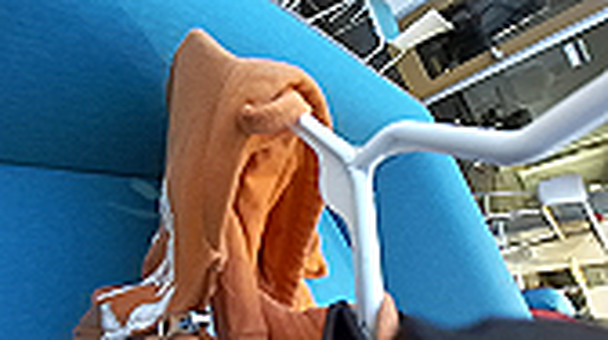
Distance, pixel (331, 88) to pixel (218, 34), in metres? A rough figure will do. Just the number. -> 0.21
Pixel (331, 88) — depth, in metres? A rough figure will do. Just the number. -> 0.52
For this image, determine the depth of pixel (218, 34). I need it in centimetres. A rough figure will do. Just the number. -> 36
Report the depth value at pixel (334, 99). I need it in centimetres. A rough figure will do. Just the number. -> 54
